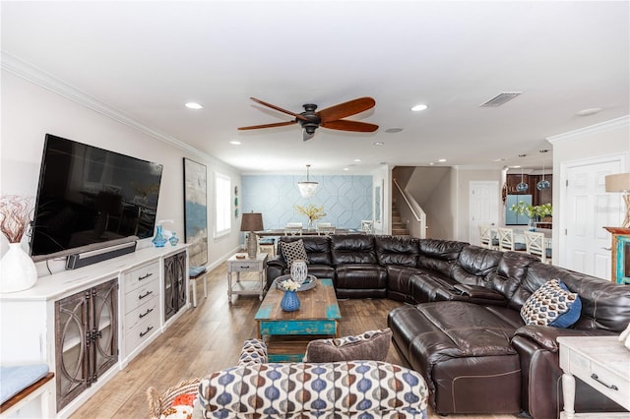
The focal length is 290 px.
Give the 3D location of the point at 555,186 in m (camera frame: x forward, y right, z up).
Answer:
(4.79, 3.99, 0.38)

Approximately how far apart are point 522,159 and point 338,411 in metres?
8.11

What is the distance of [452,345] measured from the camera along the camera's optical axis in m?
2.12

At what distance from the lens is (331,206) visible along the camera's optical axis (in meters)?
9.73

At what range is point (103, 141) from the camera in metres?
3.17

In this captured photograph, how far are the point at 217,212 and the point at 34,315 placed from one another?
5451 millimetres

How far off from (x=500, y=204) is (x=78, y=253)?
9580mm

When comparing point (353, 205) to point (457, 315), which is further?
point (353, 205)

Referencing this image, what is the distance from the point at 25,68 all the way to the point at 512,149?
23.0ft

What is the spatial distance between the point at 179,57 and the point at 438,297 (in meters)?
3.52

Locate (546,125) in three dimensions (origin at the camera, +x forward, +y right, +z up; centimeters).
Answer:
(397, 318, 116)

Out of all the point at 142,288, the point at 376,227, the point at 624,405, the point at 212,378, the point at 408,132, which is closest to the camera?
the point at 212,378

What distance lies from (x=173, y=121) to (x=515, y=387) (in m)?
4.34

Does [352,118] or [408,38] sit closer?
[408,38]

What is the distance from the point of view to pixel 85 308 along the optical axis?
88.4 inches

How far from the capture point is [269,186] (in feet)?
31.8

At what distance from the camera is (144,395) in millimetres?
2350

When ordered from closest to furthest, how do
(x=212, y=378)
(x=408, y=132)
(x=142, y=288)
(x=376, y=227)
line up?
(x=212, y=378)
(x=142, y=288)
(x=408, y=132)
(x=376, y=227)

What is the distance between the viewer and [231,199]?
856 cm

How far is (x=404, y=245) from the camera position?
5.11 m

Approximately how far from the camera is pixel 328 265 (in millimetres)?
5039

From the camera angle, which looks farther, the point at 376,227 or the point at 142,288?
the point at 376,227

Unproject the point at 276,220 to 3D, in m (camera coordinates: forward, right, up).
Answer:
(9.70, -1.30, -0.38)
